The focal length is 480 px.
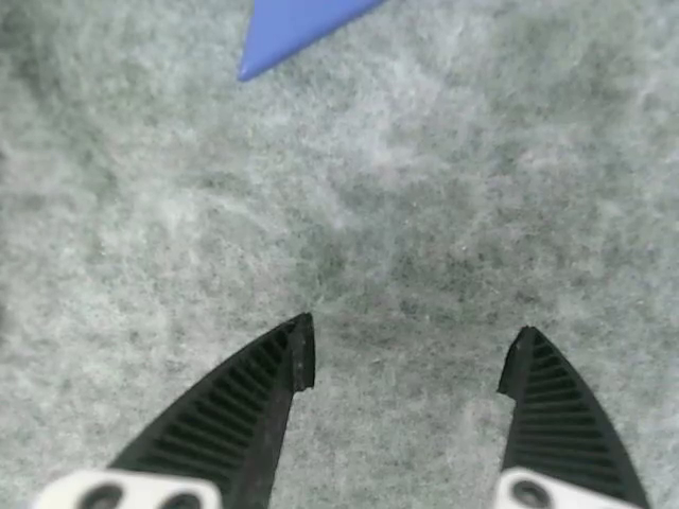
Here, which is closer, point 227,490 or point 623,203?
point 227,490

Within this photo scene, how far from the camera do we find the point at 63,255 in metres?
0.121

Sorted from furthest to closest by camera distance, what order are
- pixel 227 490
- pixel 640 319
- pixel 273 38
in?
pixel 640 319 > pixel 273 38 > pixel 227 490

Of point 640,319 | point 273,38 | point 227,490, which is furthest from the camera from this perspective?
point 640,319

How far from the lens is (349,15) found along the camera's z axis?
107 millimetres

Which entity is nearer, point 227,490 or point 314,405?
point 227,490

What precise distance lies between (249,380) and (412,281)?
0.051 meters

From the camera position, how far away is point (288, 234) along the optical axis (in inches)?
4.83

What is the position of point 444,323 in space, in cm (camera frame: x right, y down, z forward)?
(2.6, 1.9, 12.9)

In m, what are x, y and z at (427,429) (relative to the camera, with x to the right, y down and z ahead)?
(0.022, 0.049, 0.134)

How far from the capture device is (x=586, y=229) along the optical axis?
0.413 ft

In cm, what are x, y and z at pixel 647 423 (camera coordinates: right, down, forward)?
(8.5, 4.8, 13.7)

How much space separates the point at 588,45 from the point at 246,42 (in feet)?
0.268

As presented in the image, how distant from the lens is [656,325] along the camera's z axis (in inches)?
5.18

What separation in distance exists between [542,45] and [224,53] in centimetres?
7.7

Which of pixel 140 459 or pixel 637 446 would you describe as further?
pixel 637 446

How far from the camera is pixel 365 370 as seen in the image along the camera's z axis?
0.130m

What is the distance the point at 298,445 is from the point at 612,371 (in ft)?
0.294

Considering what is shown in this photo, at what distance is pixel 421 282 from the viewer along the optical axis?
0.127 m

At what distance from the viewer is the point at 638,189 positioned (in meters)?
0.124

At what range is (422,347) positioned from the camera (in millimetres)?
130

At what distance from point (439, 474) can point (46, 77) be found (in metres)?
0.144

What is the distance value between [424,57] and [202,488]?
10.2cm
